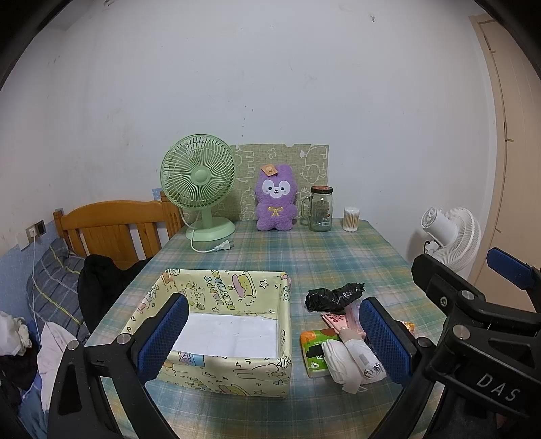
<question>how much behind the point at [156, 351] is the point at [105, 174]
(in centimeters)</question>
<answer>The gap is 61.4 centimeters.</answer>
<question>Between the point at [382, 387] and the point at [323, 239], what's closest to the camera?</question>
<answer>The point at [382, 387] is the nearer one.</answer>
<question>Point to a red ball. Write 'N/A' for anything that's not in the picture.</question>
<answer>N/A</answer>
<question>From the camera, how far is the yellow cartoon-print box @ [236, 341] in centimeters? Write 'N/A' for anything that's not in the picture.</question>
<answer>The camera is 28.4 centimeters from the yellow cartoon-print box @ [236, 341].</answer>
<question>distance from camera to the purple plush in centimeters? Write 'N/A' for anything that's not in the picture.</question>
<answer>65.5 centimeters.</answer>
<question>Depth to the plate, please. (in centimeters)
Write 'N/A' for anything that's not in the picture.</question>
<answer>N/A</answer>
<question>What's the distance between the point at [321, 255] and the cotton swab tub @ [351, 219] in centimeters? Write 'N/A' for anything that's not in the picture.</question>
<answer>Looks like 21.0 centimeters.</answer>
